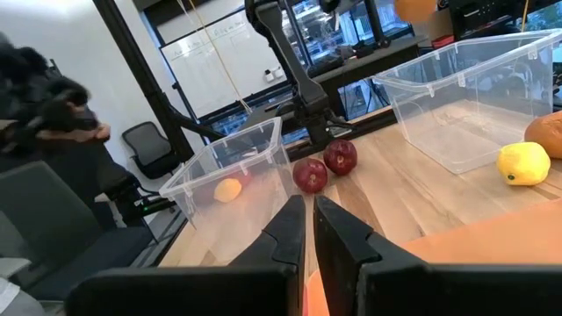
If you set the orange-yellow fruit at 229,188 next to the red apple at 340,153 on a table, which would be smaller?
The orange-yellow fruit.

The red apple doesn't move. Which way, right or left, does the orange-yellow fruit at 229,188 need to travel in the image to reach it?
Right.

